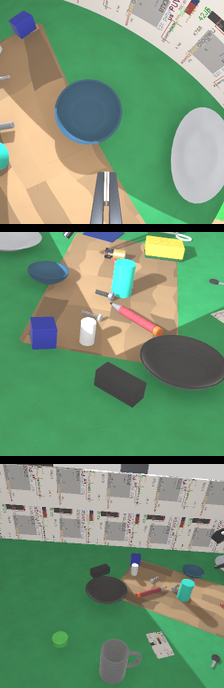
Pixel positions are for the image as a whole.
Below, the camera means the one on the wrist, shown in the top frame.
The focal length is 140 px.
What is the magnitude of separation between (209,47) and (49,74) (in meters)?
0.42

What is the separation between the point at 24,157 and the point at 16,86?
11.8 cm

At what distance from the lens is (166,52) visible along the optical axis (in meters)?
0.42

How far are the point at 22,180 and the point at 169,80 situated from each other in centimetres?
30.4

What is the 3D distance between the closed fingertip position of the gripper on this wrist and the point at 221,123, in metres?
0.26

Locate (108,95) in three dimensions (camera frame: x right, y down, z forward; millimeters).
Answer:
(-5, -24, 196)

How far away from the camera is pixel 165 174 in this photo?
0.631 feet

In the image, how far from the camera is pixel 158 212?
173 millimetres

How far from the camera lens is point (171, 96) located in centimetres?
23.2

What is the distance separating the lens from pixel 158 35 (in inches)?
15.32

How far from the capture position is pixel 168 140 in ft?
0.68

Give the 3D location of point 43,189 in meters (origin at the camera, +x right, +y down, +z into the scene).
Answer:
(-0.098, 0.112, 0.156)

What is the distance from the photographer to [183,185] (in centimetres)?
17.7

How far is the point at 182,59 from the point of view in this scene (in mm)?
404

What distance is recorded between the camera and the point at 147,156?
0.20m

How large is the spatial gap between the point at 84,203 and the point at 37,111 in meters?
0.15

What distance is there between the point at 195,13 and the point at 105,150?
0.40 metres

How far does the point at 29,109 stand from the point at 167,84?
0.796 ft

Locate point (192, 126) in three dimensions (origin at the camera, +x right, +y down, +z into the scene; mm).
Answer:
(142, 26, 212)
